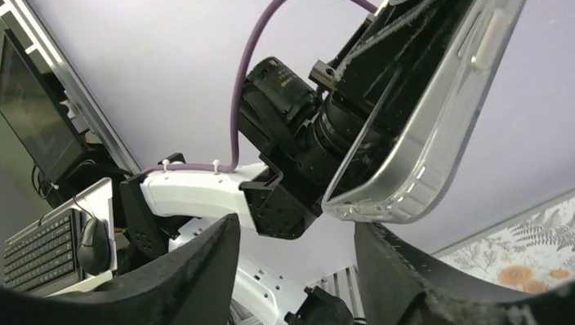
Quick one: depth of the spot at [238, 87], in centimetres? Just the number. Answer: 29.4
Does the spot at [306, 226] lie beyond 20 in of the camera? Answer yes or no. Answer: No.
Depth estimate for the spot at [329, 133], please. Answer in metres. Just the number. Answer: 0.255
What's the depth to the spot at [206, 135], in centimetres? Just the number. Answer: 72.1
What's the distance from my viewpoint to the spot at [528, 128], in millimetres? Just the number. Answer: 669
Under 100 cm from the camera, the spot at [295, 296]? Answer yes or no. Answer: Yes.
